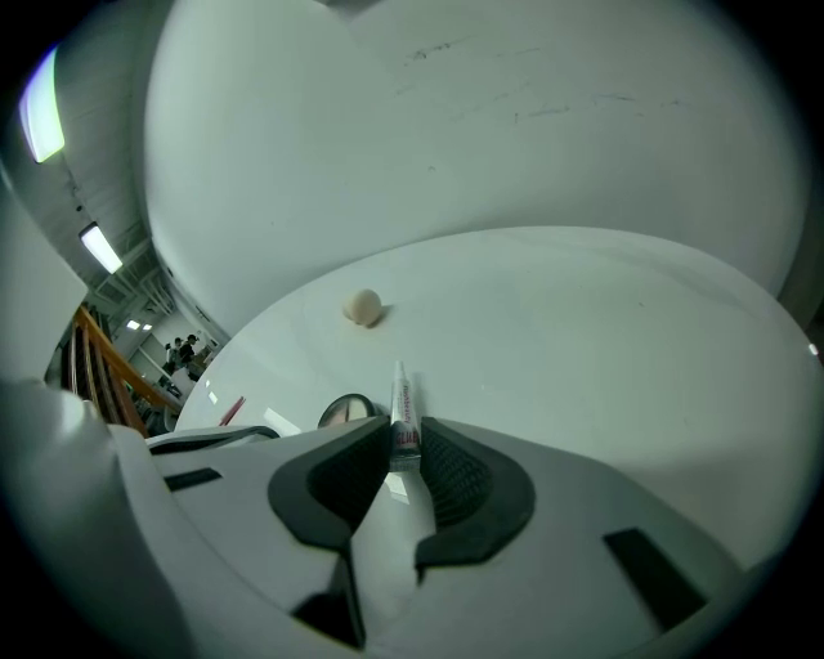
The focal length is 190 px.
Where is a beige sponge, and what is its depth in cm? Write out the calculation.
Pixel: (363, 306)
Opposite edges: (351, 321), (377, 294)
Span in pixels = sqrt((377 - 351)^2 + (321 - 294)^2) = 37 px
Actual span ≈ 4.3 cm
Distance = focal length * actual span / span in pixels = 190 * 4.3 / 37 = 22.1 cm
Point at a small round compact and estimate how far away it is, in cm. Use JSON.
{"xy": [344, 412], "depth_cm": 13.0}
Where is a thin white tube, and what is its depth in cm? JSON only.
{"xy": [404, 409], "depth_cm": 11.5}
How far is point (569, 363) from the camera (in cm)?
10.6
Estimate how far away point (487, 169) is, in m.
0.255
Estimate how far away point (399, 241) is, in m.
0.411
